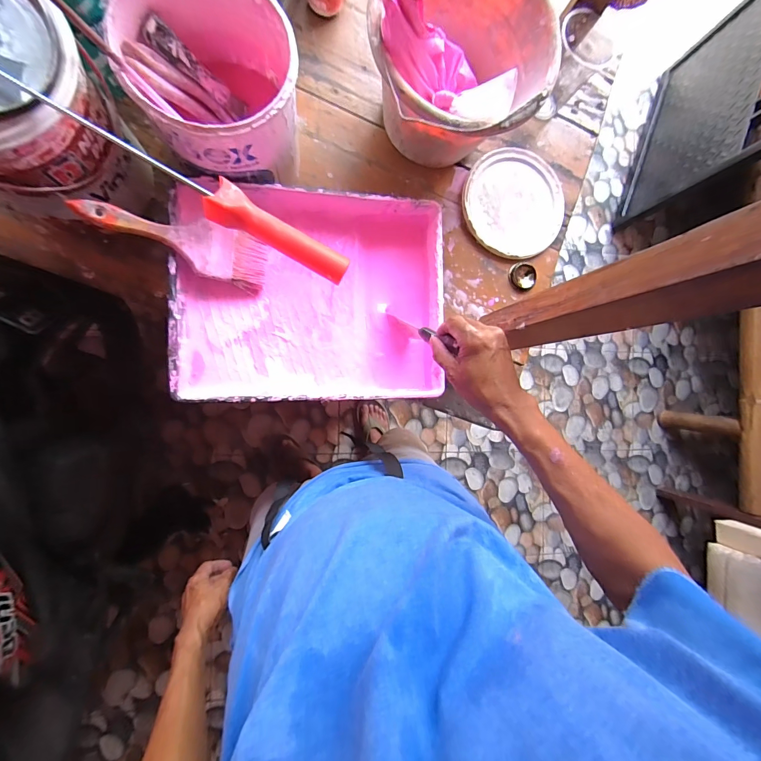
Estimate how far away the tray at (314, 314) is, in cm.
51.4
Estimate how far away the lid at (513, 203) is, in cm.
62.4
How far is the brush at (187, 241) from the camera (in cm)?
44.4
